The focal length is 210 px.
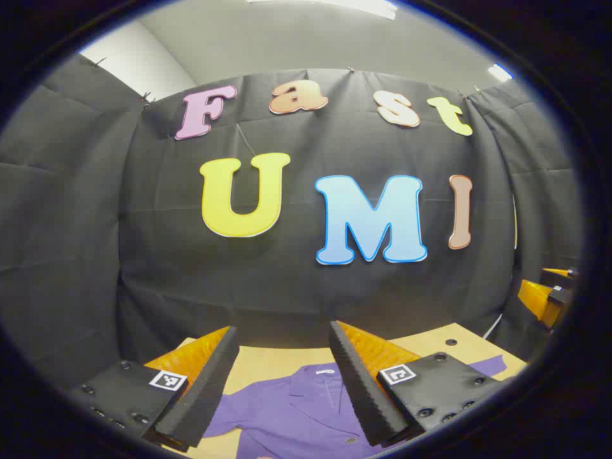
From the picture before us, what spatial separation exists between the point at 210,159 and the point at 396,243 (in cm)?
82.1

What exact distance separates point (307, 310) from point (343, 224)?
1.194 feet

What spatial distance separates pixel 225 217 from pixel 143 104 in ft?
3.884

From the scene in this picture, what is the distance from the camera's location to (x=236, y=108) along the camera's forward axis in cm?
77.2

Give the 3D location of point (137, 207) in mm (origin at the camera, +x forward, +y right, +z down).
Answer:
(713, -784, -126)

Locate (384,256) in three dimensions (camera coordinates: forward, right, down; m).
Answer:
(0.682, 0.282, 0.106)

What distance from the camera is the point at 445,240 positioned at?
0.696 meters

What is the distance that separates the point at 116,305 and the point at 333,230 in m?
1.124

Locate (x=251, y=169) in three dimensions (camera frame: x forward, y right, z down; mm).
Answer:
(749, -208, -271)

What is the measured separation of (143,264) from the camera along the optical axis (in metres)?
0.679

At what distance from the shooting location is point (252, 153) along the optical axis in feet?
2.474

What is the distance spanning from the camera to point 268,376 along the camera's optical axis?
466 mm

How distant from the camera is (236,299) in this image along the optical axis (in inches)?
26.16

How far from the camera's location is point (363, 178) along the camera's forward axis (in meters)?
0.710

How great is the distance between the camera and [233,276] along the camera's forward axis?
2.220ft

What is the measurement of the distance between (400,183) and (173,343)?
125.7 centimetres

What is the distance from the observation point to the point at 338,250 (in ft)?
2.242

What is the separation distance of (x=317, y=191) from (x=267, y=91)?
654 millimetres
